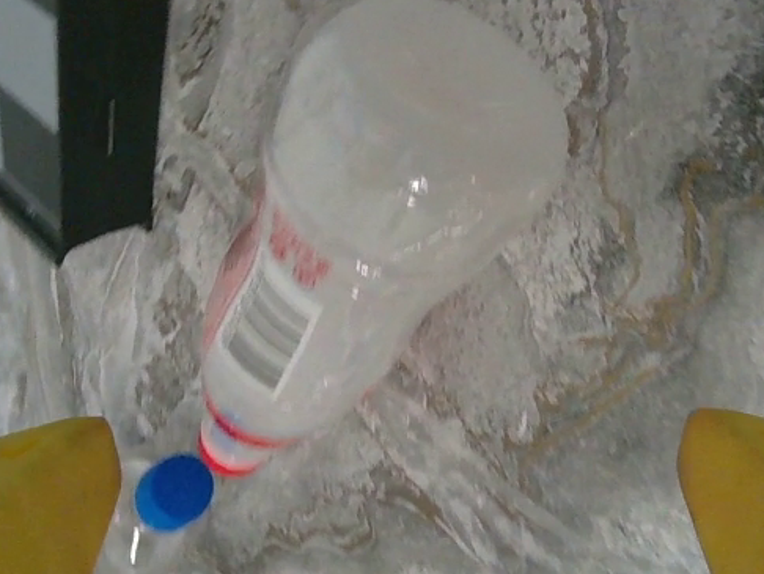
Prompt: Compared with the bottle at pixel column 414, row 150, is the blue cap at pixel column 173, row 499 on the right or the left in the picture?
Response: Left.

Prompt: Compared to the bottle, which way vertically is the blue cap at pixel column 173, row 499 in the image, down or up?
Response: Down.

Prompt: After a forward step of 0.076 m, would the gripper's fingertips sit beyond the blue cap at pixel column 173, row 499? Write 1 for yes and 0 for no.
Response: 0

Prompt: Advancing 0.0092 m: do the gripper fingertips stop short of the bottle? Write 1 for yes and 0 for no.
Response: 1

